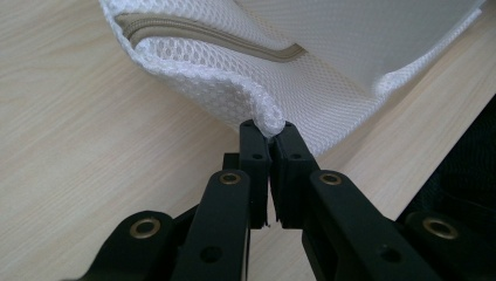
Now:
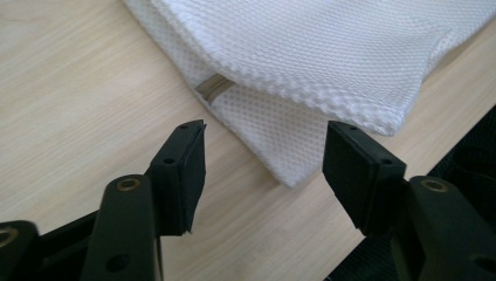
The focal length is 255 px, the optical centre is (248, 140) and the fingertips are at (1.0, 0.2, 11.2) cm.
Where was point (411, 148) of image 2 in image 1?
[384, 183]
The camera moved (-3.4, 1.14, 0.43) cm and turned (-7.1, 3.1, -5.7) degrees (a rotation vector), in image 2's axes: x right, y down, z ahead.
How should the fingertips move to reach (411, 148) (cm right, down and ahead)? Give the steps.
Same point in image 1: (384, 183)
Lens distortion: small
With the camera's turn undone = (384, 183) rotated by (7.1, -3.1, 5.7) degrees = (362, 162)
Parallax in x = 362 - 411 = -49 px
Pixels from centre = 362 - 248 = 114 px
Depth = (focal length * move right - pixels from centre * move ahead) / parallax = (255 * (-3.4) - 114 * 0.43) / (-49) = (-867 - 49.02) / (-49) = -916.02 / (-49) = 18.7 cm
Right of the camera ~ 12.1 cm
Down from the camera ~ 0.5 cm
From the fingertips = (right, down, depth) - fingertips = (12.1, 0.5, 18.7) - (1.0, 0.2, 11.2) = (11.1, 0.3, 7.5) cm
If I closed now, would that point be between the fingertips? no
